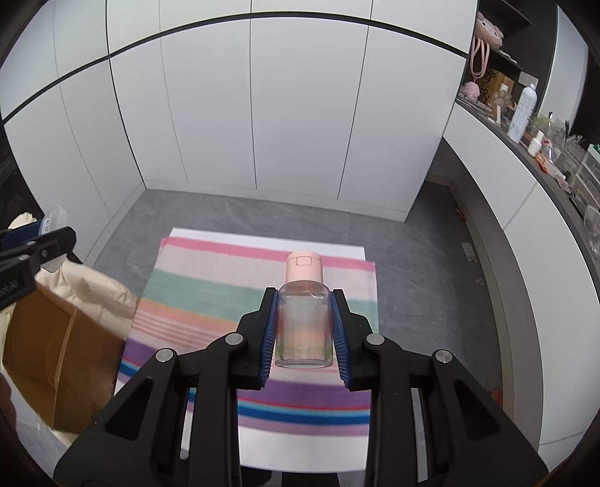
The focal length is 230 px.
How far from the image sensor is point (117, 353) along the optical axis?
0.350 metres

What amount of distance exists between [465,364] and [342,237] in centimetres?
94.5

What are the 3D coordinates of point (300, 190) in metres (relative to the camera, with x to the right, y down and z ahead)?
(-0.002, -0.266, 1.280)

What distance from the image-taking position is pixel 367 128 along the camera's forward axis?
0.937 metres

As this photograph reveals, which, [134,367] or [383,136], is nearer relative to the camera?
[134,367]

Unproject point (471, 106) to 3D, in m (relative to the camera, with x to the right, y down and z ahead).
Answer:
(0.721, -0.556, 0.659)

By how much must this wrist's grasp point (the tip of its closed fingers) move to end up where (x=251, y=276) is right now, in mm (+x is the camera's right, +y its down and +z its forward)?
(-117, 54, 400)

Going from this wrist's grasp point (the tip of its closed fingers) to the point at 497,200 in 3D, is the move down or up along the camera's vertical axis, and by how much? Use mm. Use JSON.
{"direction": "up", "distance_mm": 151}

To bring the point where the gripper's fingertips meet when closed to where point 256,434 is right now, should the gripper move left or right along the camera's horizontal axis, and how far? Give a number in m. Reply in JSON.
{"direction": "left", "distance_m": 0.082}

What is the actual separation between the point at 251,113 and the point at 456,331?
4.741ft

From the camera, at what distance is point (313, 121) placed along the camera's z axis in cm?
95.3

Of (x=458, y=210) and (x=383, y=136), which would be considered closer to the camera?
(x=383, y=136)

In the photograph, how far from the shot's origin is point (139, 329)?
40.8 cm

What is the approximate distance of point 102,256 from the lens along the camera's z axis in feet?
3.361

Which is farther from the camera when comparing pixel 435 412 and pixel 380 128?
pixel 380 128

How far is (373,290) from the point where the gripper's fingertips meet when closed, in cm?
44.0

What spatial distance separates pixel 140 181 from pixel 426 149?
70.77 inches

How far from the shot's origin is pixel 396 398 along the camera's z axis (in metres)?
0.047

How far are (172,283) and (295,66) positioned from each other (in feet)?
2.976

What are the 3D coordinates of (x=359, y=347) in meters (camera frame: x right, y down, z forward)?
(0.021, 0.038, 0.073)

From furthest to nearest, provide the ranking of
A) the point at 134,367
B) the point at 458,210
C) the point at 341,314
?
the point at 458,210 → the point at 134,367 → the point at 341,314

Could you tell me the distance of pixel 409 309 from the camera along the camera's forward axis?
965mm

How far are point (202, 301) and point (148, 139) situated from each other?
3.941 ft

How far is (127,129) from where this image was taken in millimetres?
1036

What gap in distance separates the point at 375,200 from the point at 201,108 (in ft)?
3.462

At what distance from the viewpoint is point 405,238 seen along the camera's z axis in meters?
1.249

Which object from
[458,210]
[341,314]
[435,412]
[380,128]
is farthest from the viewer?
[458,210]
